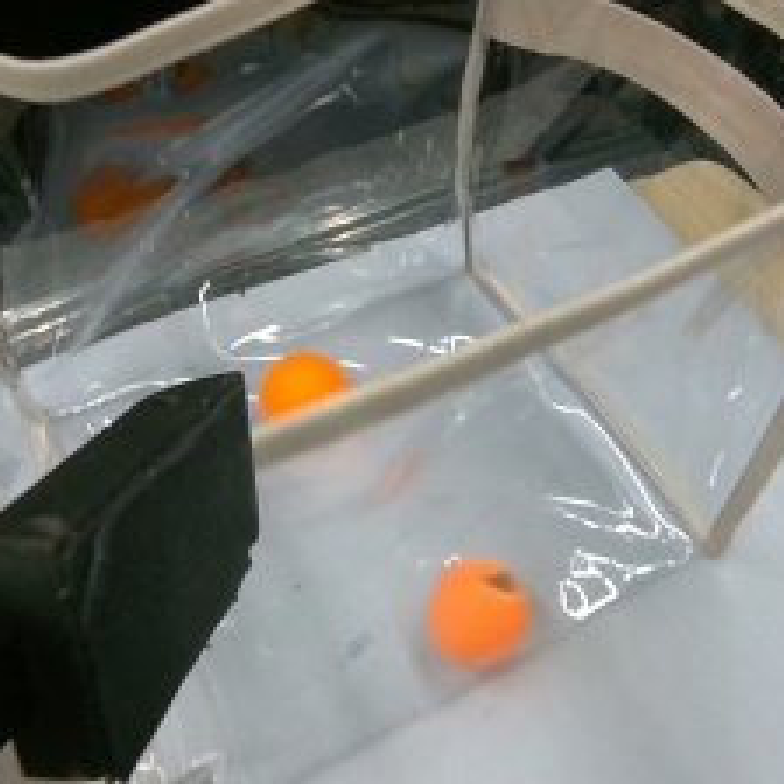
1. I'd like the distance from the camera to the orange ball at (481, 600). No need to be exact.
About 12 inches.
